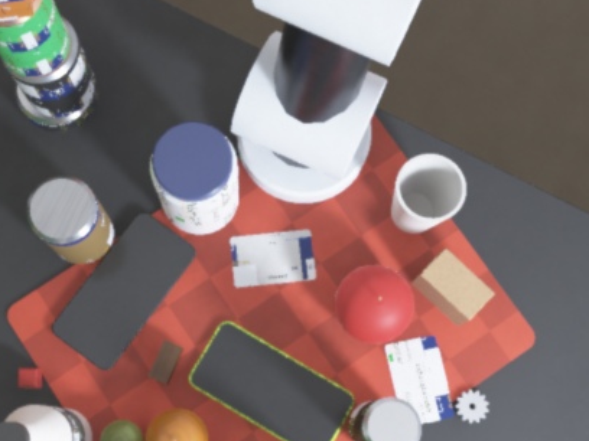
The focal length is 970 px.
Operator: Who's farther from the camera here, the phone at (272, 389) or the spot at (513, 88)?
A: the spot at (513, 88)
B: the phone at (272, 389)
Robot: A
Operator: How far is it from the cup at (426, 193) over to the card at (420, 378)?
A: 19.5 centimetres
B: 29.4 centimetres
C: 8.5 centimetres
D: 12.9 centimetres
Robot: A
Operator: does the card at (420, 378) sit further than 200 centimetres away from the lens
A: No
B: Yes
Robot: A
Operator: Is it the cup at (426, 193) or the spot at (70, 232) that's farther from the camera?
A: the spot at (70, 232)
B: the cup at (426, 193)
Robot: B
Operator: distance from camera to the spot at (55, 169)?
A: 41.4 centimetres
B: 103.7 centimetres
C: 65.5 centimetres
Robot: B
Operator: depth from camera for the spot at (254, 408)
A: 65.4 centimetres
B: 98.2 centimetres
C: 28.9 centimetres
D: 43.5 centimetres
Robot: B
